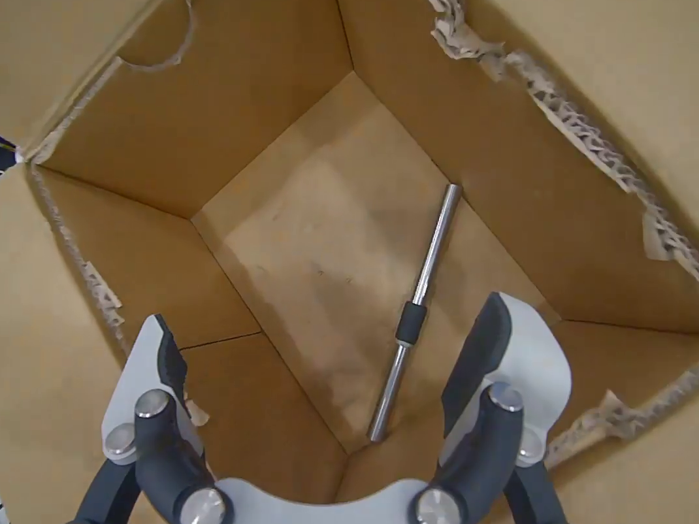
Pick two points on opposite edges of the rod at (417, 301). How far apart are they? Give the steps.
True span ≈ 22.5 cm
Edges: (370, 440), (457, 185)
Span in pixels = √((457 − 370)² + (440 − 185)²) = 269 px
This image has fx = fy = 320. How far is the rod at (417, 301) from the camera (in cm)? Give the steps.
Depth = focal length × true span / span in pixels = 320 × 22.5 / 269 = 26.8 cm
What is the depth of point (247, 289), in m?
0.311
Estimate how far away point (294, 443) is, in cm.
23.5
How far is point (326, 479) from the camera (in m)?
0.239
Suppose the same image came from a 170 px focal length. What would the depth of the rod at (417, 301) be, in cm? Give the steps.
Depth = focal length × true span / span in pixels = 170 × 22.5 / 269 = 14.2 cm
